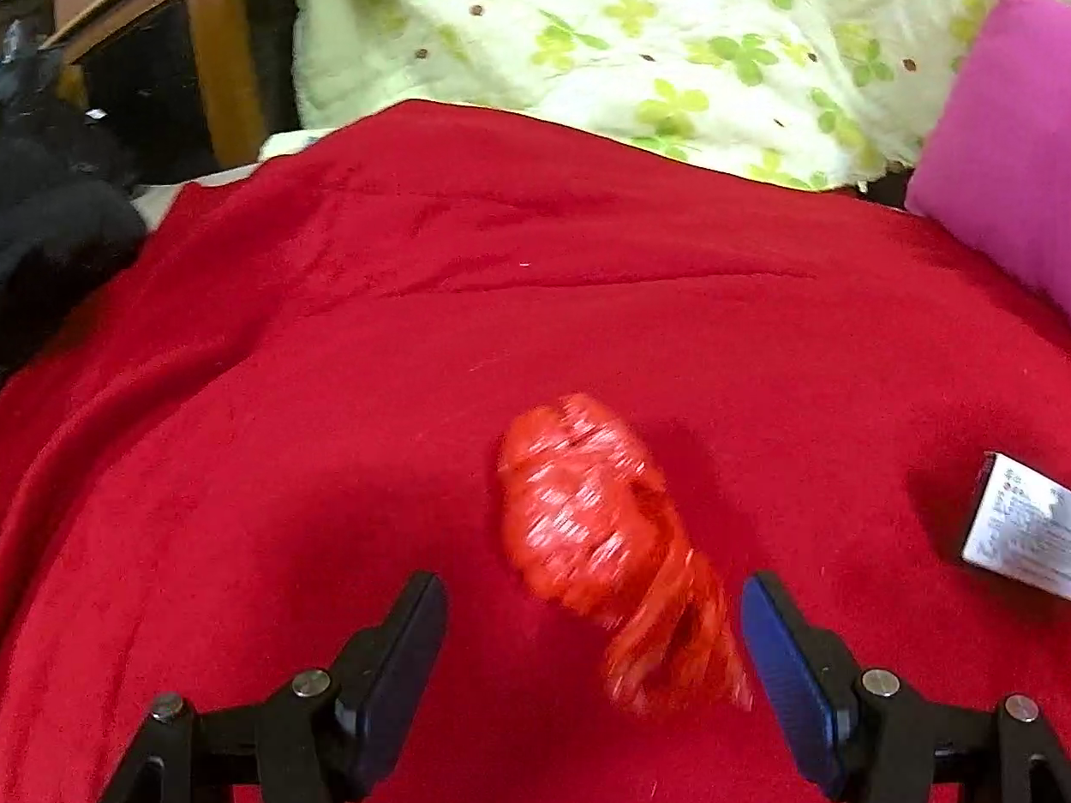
Q: Is the red cloth at (266, 428) closer to the image's right edge than to its left edge?
A: No
Q: If a curtain were drawn across the photo starting from the right edge, would the red cloth at (266, 428) be hidden before the centre is?
A: No
